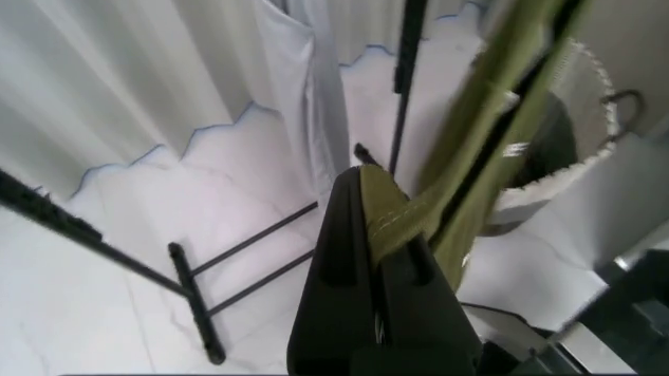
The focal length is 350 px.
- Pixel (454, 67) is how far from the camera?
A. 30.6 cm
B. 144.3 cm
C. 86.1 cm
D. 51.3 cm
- B.
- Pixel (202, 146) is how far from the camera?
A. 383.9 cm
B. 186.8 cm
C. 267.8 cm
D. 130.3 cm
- D.
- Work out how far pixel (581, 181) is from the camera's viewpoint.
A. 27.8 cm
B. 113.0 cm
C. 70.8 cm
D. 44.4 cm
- B.
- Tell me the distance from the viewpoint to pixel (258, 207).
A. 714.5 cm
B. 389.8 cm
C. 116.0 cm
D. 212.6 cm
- C.
